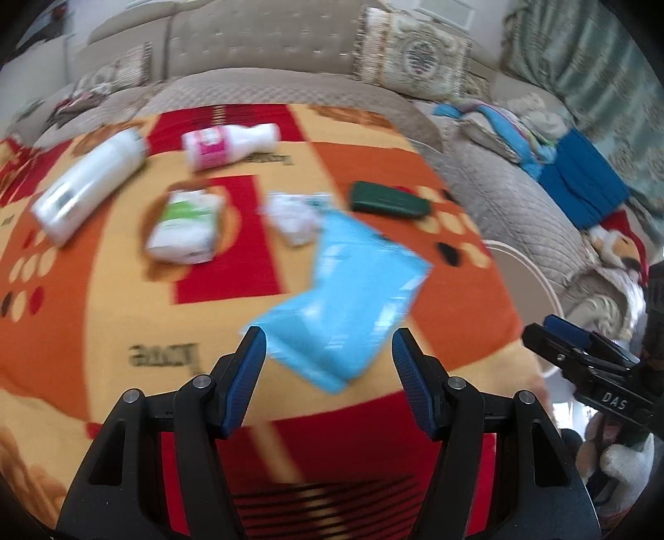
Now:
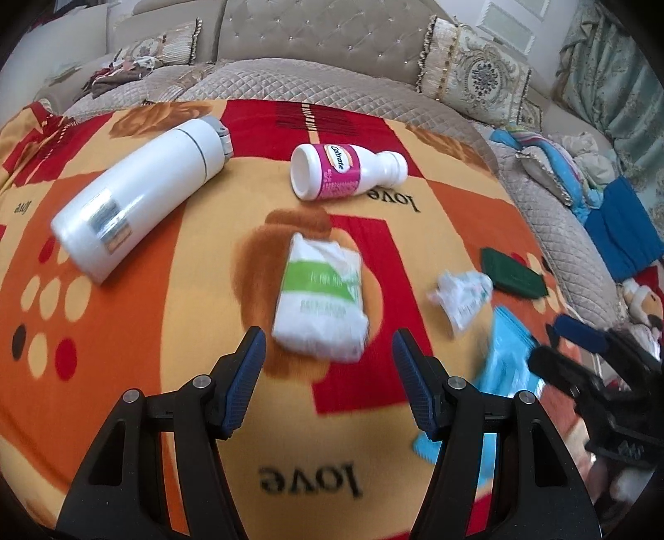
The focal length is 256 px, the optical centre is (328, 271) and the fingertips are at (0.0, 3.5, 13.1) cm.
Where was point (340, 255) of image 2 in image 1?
[200, 196]
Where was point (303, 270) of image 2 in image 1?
[171, 208]
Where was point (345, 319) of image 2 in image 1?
[190, 231]
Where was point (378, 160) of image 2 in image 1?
[251, 132]
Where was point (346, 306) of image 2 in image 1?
[193, 224]
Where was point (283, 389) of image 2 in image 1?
[155, 288]
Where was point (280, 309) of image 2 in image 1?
[154, 233]
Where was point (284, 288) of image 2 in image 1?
[159, 221]
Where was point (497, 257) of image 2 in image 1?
[367, 187]
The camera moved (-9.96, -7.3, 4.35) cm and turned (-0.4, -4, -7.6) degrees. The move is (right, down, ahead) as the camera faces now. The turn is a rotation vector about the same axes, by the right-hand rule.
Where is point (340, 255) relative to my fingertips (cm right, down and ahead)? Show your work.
Match in image 1: (200, 196)
Lens distortion: too large to triangulate
Depth by eye ≈ 17.0 cm
Right of the camera = (x - centre x) * depth / focal length = (340 - 328) * 17.0 / 256 = 0.8 cm
Down from the camera = (y - centre y) * depth / focal length = (255 - 271) * 17.0 / 256 = -1.1 cm
Offset = (right, down, depth) - fingertips = (0.8, -1.1, 17.0) - (0.0, 3.5, 13.1) = (0.8, -4.6, 3.9) cm
Between the fingers? no
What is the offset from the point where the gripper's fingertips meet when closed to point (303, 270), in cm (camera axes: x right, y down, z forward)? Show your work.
Match in image 1: (171, 208)
Lens distortion: too large to triangulate
Depth by eye ≈ 15.5 cm
Right of the camera = (x - centre x) * depth / focal length = (303 - 328) * 15.5 / 256 = -1.5 cm
Down from the camera = (y - centre y) * depth / focal length = (270 - 271) * 15.5 / 256 = -0.1 cm
Offset = (right, down, depth) - fingertips = (-1.5, -0.1, 15.5) - (0.0, 3.5, 13.1) = (-1.5, -3.6, 2.4) cm
Between the fingers? no
